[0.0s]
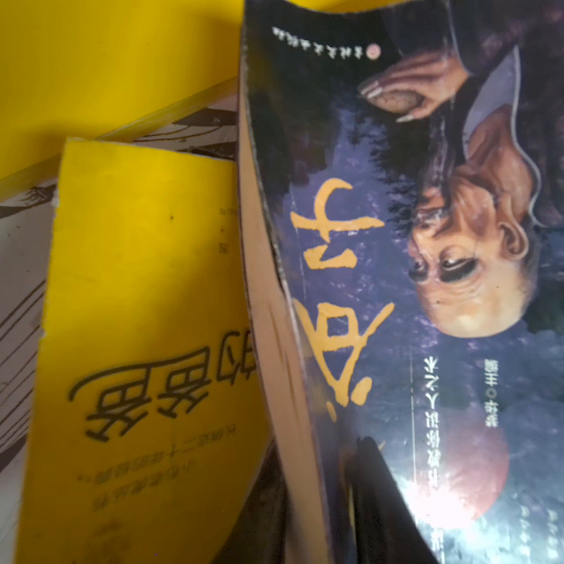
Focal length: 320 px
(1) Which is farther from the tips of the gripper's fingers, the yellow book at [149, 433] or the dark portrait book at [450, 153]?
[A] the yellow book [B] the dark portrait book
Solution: B
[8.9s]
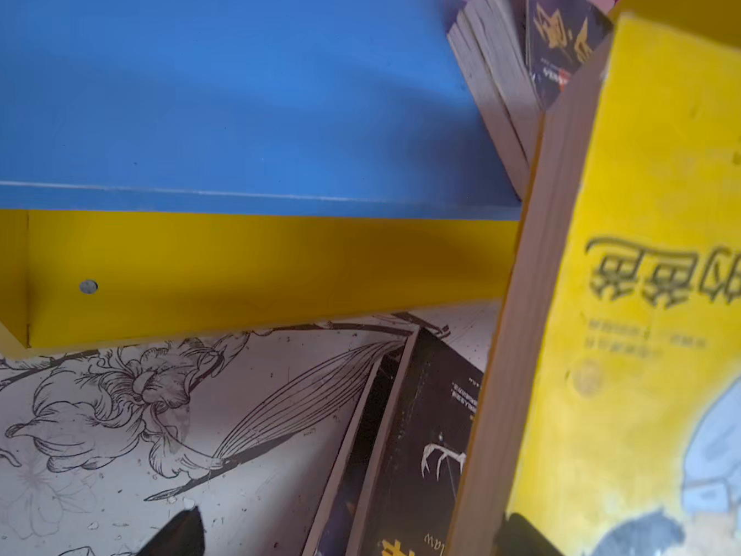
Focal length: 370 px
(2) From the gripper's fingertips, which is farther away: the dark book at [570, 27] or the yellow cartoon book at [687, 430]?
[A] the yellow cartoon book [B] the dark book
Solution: B
